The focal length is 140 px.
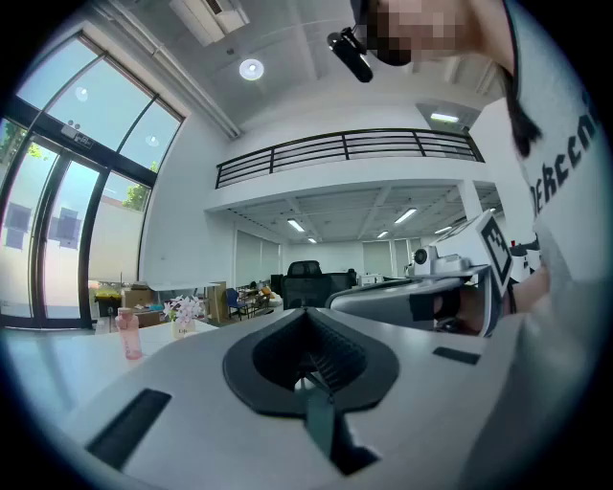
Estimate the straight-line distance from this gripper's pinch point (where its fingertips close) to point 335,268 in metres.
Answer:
5.322

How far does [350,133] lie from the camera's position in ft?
7.699

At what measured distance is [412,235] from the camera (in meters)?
4.763

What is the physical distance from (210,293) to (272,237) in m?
3.188

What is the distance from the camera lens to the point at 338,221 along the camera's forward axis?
4.380 metres

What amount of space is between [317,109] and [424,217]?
4.445 meters

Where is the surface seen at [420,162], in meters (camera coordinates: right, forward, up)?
(1.944, 1.867, 1.329)

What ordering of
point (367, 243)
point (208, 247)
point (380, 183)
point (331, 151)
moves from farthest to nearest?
point (367, 243) → point (208, 247) → point (331, 151) → point (380, 183)

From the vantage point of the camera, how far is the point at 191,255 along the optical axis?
7.922ft

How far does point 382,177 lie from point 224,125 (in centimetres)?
393.2

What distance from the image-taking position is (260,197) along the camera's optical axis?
2490 mm

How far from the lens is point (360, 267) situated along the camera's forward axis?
5.024m

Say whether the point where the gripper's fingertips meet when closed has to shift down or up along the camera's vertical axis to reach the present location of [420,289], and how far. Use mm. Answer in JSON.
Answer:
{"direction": "up", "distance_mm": 21}

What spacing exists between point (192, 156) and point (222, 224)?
1.710m

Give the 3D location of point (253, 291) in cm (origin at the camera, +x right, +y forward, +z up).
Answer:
(-153.0, 398.8, -149.1)

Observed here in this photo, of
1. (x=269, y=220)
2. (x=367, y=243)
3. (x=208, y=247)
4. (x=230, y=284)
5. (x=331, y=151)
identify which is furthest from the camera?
(x=367, y=243)

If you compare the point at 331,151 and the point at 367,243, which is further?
the point at 367,243

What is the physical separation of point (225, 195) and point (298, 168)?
1.589 m

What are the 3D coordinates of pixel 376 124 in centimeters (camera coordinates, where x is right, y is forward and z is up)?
(143.9, 226.6, 234.2)

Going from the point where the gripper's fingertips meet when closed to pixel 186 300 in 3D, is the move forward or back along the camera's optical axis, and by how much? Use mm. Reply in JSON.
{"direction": "forward", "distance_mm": 411}

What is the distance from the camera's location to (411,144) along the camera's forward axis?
81.28 inches

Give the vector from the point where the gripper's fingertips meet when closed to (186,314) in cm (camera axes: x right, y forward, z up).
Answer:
(-52.7, 37.4, -26.8)

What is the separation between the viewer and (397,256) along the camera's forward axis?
15.664 feet

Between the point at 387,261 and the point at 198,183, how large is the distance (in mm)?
6098

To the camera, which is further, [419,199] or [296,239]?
[296,239]

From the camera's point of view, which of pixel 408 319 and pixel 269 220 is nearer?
pixel 408 319

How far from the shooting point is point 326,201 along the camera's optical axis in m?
3.192
